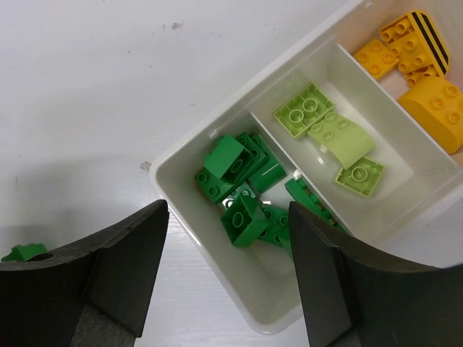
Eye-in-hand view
[request] Trimming the image upward from its lower edge, which of the dark green lego seen at <244, 222> or the green-on-lime lego seen at <309, 105> is the last to be trimmed off?
[reply] the green-on-lime lego
[request] If someone blew on the green-on-lime lego seen at <309, 105> from the side facing the middle of the photo, which way would it drift in the image, right or left?
[reply] right
[request] Is a right pan the correct fix for the green-on-lime lego seen at <309, 105> being off-centre?
[reply] yes
